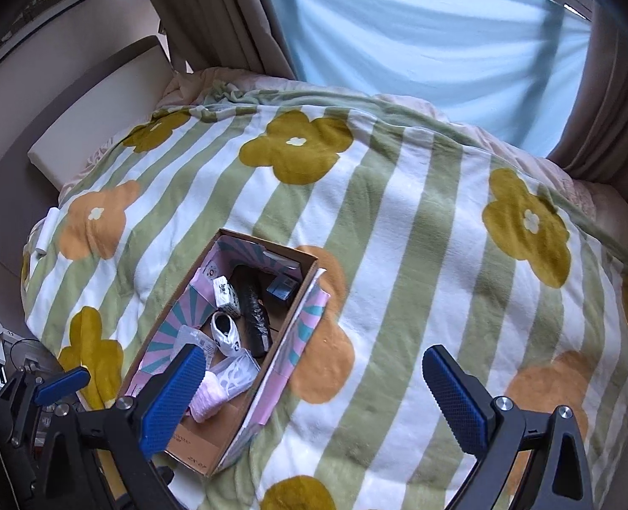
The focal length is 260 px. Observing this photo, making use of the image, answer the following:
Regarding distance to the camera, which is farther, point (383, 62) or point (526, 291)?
point (383, 62)

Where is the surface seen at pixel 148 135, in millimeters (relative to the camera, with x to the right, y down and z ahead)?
(-550, -411, 665)

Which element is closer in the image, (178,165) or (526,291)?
(526,291)

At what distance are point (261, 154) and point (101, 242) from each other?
43.1cm

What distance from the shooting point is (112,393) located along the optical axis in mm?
310

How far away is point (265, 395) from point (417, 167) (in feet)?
1.669

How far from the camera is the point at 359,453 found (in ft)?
0.913

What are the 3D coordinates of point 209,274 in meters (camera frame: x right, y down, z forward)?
(-0.159, 0.028, 0.370)

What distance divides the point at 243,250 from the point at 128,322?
300mm

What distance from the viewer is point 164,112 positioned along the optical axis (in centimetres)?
72.4

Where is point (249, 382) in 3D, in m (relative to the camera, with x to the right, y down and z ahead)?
(-0.092, 0.180, 0.325)

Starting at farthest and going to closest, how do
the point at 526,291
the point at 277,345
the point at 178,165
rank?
the point at 178,165
the point at 526,291
the point at 277,345

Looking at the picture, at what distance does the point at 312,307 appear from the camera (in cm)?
36.9

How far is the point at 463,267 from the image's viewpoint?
0.380 meters

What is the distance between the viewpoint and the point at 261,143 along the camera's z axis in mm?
569

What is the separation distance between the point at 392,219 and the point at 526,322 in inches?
12.09

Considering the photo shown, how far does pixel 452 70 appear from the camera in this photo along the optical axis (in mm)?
616

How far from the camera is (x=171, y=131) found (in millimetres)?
670

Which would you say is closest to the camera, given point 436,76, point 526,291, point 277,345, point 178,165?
point 277,345

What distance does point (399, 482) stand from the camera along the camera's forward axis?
0.244 m

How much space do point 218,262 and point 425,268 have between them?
0.338 meters

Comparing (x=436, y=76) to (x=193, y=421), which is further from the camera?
(x=436, y=76)

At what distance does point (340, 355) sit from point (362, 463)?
0.565 feet
